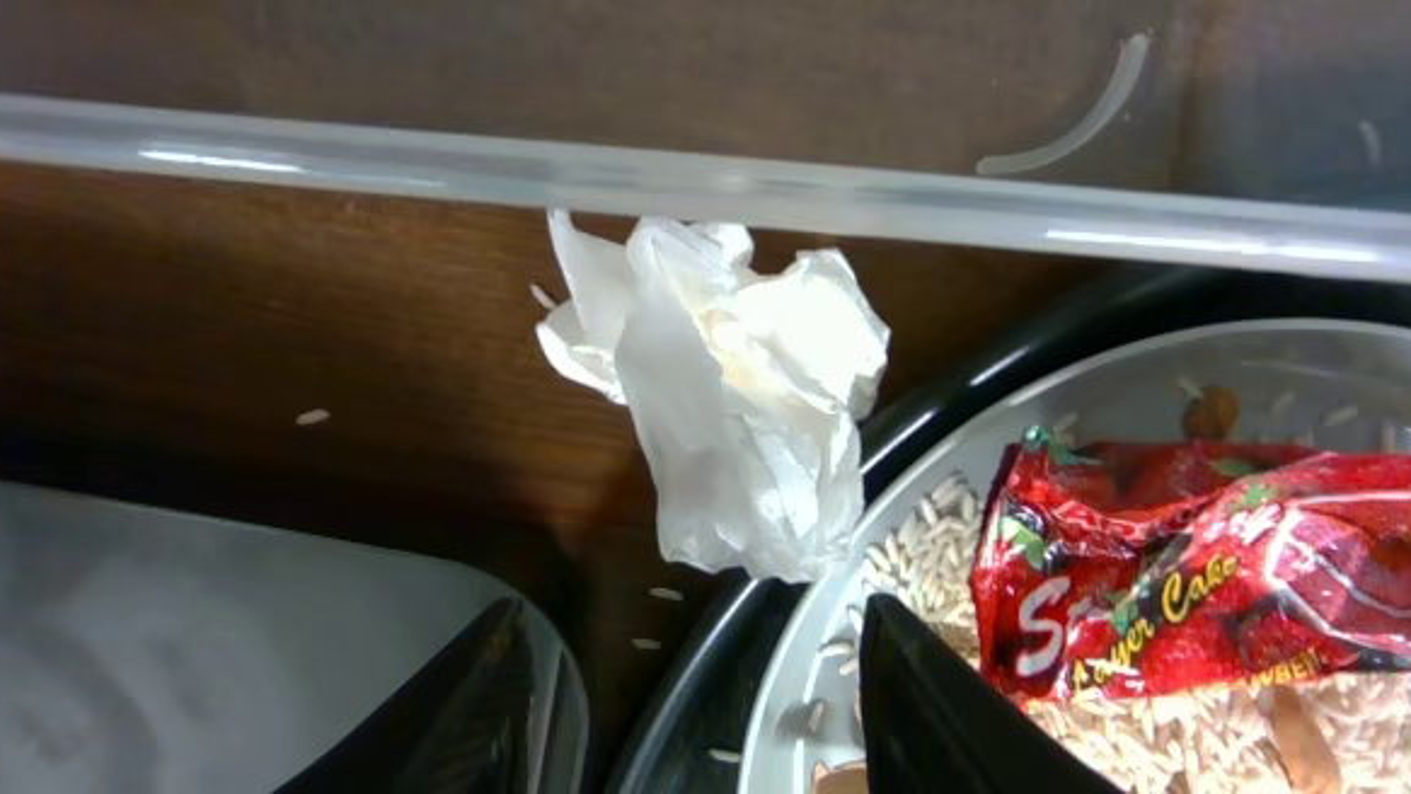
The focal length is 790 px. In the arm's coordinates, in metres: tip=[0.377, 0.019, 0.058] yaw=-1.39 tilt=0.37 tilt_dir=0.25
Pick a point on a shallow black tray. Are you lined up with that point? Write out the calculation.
Shallow black tray: at (1148, 301)
Spot straight below the gripper: (706, 494)
Error right in the image ≈ 0.077 m
Error up in the image ≈ 0.042 m
Image right, in the arm's axes = (cos(yaw), sin(yaw)) = (cos(-1.39), sin(-1.39)) = (0.180, -0.984)
Image up, in the arm's axes = (-sin(yaw), cos(yaw)) = (0.984, 0.180)
Move = error right × image right + error up × image up = 0.077 × (0.180, -0.984) + 0.042 × (0.984, 0.180) = (0.055, -0.068) m
Goal = tip + move = (0.377, 0.019) + (0.055, -0.068) = (0.432, -0.049) m
Distance to move = √(0.055² + (-0.068)²) = 0.087 m
Lined up (within 0.02 m)? 0.087 ≥ 0.02, so no
